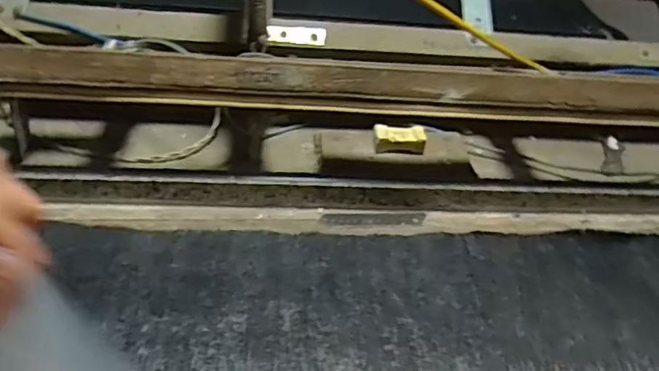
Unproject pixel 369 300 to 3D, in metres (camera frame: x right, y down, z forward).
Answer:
(0.031, 0.088, 0.438)

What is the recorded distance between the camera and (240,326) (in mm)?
409

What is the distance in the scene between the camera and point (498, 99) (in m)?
0.47

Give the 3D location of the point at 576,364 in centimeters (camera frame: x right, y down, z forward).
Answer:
(17.8, 12.8, 41.3)

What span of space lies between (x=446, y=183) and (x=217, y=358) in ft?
0.84

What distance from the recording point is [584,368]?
1.348ft

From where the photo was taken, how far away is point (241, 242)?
464 millimetres

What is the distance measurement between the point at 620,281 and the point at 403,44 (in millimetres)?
334

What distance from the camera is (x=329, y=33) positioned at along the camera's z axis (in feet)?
2.06

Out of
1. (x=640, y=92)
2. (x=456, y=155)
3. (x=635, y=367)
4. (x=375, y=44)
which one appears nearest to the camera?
(x=635, y=367)

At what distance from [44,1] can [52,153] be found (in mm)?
183

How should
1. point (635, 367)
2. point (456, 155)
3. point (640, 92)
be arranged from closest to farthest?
point (635, 367) < point (640, 92) < point (456, 155)

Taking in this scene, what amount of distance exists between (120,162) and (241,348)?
225mm

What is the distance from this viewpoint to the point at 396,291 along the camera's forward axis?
44.6 centimetres

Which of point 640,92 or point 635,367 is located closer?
point 635,367

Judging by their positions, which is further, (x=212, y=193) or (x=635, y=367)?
(x=212, y=193)

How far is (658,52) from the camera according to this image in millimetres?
676

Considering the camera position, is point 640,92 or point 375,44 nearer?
point 640,92

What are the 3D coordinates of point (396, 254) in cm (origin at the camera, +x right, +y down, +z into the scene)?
(5.5, 5.7, 47.3)

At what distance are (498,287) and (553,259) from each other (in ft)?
0.21

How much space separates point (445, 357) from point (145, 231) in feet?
0.83

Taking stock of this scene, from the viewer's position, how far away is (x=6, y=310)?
13.8cm

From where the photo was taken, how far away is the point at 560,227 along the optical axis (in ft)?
1.70
